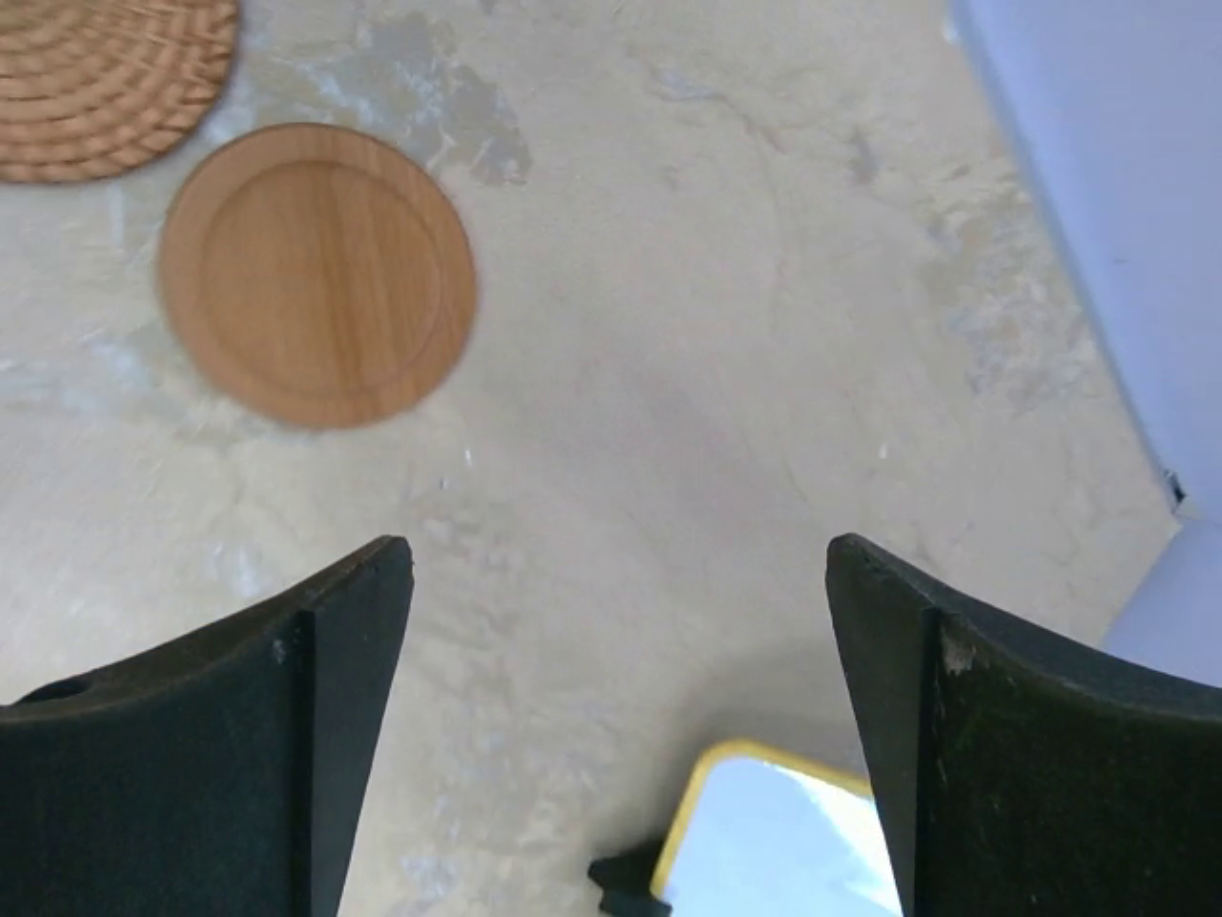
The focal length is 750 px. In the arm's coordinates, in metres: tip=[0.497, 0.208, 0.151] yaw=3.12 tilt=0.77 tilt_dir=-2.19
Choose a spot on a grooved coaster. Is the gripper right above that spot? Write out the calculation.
Grooved coaster: at (316, 268)
Going straight down, the gripper lands at: (441, 423)
Error right in the picture ≈ -0.036 m
Error up in the picture ≈ 0.053 m
Picture right, in the arm's axes = (cos(yaw), sin(yaw)) = (cos(3.12), sin(3.12)) = (-1.000, 0.022)
Picture up, in the arm's axes = (-sin(yaw), cos(yaw)) = (-0.022, -1.000)
Move = error right × picture right + error up × picture up = -0.036 × (-1.000, 0.022) + 0.053 × (-0.022, -1.000) = (0.035, -0.054) m
Target = tip + move = (0.497, 0.208) + (0.035, -0.054) = (0.532, 0.154) m
Distance to move = √(0.035² + (-0.054)²) = 0.064 m
Lined up (within 0.02 m)? 0.064 ≥ 0.02, so no
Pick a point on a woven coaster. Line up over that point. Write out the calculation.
Woven coaster: at (107, 81)
Going straight down, the gripper lands at: (441, 423)
Error right in the picture ≈ -0.081 m
Error up in the picture ≈ 0.100 m
Picture right, in the arm's axes = (cos(yaw), sin(yaw)) = (cos(3.12), sin(3.12)) = (-1.000, 0.022)
Picture up, in the arm's axes = (-sin(yaw), cos(yaw)) = (-0.022, -1.000)
Move = error right × picture right + error up × picture up = -0.081 × (-1.000, 0.022) + 0.100 × (-0.022, -1.000) = (0.079, -0.102) m
Target = tip + move = (0.497, 0.208) + (0.079, -0.102) = (0.576, 0.106) m
Distance to move = √(0.079² + (-0.102)²) = 0.129 m
Already lined up (within 0.02 m)? 0.129 ≥ 0.02, so no
